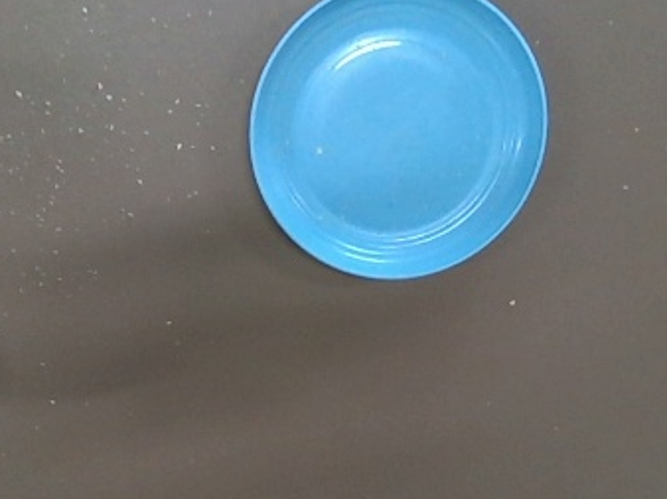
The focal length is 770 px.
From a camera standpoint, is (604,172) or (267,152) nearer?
(267,152)

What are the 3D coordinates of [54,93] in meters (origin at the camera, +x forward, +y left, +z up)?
(0.503, 0.186, 0.104)

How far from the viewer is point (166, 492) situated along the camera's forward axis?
23.03 inches

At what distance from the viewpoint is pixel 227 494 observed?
0.593 metres

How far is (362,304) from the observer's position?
1.869 ft

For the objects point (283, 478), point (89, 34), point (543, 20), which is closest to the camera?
point (89, 34)

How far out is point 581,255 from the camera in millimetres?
584

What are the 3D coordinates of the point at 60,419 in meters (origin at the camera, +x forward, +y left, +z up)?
(0.558, 0.208, -0.129)

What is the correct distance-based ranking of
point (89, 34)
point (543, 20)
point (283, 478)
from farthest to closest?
point (283, 478) → point (543, 20) → point (89, 34)

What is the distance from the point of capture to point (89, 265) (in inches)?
21.00

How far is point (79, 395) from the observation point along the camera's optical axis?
0.556 metres

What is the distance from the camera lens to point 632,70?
556 mm

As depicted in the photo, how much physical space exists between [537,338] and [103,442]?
34.3cm

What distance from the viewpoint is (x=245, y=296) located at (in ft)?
1.823

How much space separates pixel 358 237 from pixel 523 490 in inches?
10.31

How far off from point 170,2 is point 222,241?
16.3cm

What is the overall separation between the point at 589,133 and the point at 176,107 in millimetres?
289

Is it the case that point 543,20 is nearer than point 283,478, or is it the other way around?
point 543,20

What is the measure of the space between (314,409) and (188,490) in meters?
0.121

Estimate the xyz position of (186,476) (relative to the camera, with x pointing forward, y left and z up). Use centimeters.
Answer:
(58.4, 11.6, -17.9)

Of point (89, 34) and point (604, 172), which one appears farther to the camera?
point (604, 172)

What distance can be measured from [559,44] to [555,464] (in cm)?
32.5

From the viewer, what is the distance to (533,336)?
1.950 ft
